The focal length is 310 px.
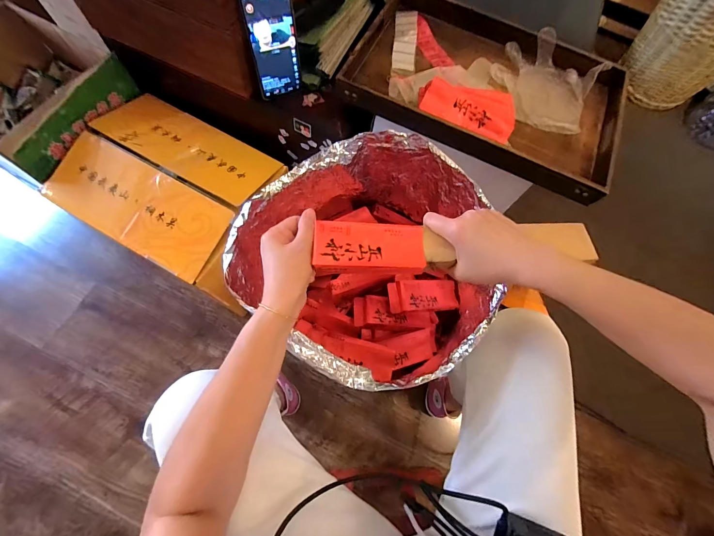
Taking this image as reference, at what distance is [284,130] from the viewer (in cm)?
61.6

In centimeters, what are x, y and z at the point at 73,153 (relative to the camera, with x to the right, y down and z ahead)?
(-56.3, -22.7, 61.9)

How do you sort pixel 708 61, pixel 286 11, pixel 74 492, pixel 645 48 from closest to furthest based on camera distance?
pixel 286 11, pixel 74 492, pixel 708 61, pixel 645 48

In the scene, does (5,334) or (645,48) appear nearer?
(5,334)

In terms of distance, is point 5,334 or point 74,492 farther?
point 5,334

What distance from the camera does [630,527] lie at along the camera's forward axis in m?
0.786

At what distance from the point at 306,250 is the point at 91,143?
598 millimetres

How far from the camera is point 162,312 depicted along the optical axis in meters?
0.834

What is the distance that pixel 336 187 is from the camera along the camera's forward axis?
1.787 ft

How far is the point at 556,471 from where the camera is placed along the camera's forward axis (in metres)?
0.375

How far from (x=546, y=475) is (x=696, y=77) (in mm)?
1704

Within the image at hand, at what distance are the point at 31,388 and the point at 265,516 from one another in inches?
29.56

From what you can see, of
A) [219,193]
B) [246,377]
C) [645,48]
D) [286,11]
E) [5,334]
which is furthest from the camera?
[645,48]

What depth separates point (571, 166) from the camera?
527mm

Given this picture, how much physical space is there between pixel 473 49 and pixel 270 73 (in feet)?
1.310

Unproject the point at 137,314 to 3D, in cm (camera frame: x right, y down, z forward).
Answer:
(-58.0, 12.2, 82.2)

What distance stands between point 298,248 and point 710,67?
5.841ft

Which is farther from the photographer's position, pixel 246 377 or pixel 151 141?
pixel 151 141

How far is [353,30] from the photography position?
24.88 inches

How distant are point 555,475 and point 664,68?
168.5 cm

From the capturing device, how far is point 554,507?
367 mm

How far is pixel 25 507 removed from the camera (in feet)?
2.201

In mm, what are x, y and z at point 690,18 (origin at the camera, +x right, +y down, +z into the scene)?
(1207, -901, 1125)
